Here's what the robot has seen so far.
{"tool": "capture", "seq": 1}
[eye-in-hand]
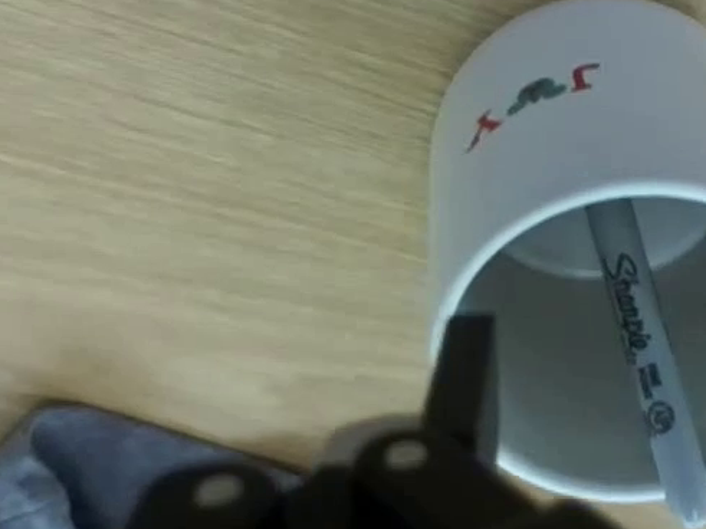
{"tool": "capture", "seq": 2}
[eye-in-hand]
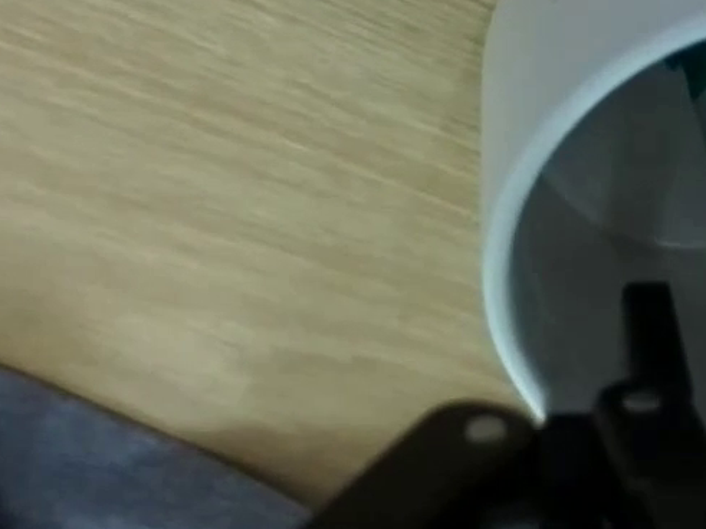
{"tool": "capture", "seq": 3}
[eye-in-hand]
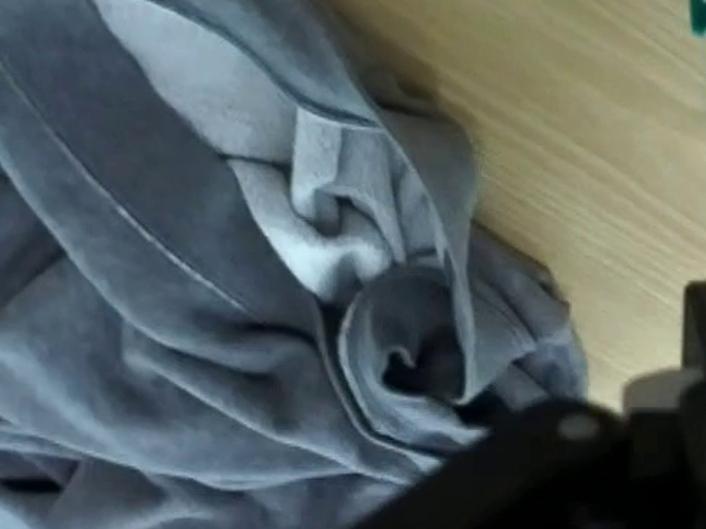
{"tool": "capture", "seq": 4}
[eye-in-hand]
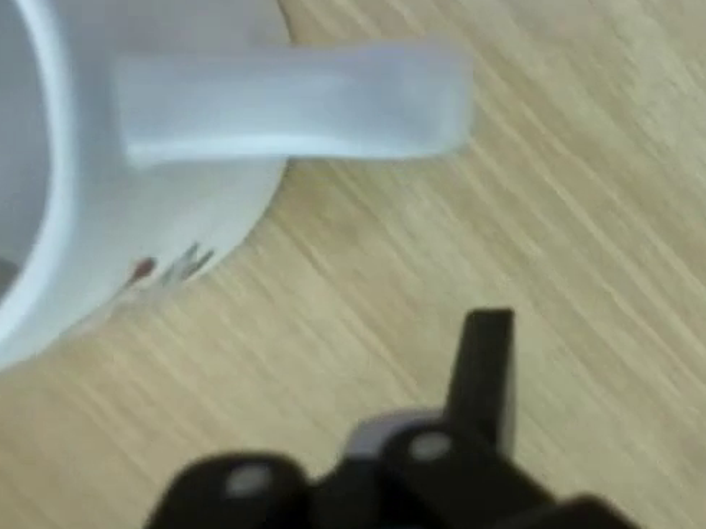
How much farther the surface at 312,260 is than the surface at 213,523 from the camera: 14.6 cm.
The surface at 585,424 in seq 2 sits 12.6 cm from the camera.
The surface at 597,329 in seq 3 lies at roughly 50.9 cm from the camera.
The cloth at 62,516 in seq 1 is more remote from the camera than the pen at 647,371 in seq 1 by 12.7 cm.
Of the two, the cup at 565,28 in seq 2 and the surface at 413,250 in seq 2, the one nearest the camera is the cup at 565,28 in seq 2.
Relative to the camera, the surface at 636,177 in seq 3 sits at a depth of 44.4 cm.
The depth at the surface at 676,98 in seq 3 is 41.4 cm.
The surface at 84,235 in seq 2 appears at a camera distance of 27.9 cm.
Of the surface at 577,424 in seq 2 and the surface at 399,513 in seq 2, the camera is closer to the surface at 399,513 in seq 2.
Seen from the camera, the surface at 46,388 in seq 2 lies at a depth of 29.8 cm.
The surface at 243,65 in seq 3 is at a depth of 43.4 cm.
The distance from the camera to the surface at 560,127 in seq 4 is 23.8 cm.
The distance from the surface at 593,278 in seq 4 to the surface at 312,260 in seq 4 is 6.6 cm.
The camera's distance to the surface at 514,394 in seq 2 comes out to 28.3 cm.
